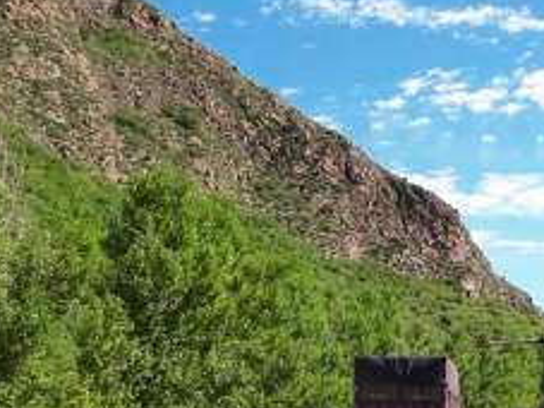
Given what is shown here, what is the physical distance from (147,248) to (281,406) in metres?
17.4

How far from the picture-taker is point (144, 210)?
50005mm

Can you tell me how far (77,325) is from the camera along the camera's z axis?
40049 mm

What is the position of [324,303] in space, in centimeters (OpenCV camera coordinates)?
(401, 750, 7822)

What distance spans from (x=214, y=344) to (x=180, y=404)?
21.4 ft

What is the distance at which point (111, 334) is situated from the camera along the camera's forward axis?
4065cm

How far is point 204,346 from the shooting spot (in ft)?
164

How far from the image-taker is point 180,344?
48.2m

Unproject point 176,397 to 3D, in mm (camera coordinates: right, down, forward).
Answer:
(-4087, 8383, 45500)

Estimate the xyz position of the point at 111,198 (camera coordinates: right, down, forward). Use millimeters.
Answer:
(-11898, -298, 81472)

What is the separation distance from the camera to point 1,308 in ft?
89.9

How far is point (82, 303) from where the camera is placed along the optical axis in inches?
1567

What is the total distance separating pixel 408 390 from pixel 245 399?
97.1 feet

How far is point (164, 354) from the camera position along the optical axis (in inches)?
1814

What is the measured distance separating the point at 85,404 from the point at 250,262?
2545 cm

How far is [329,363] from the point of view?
71696 mm
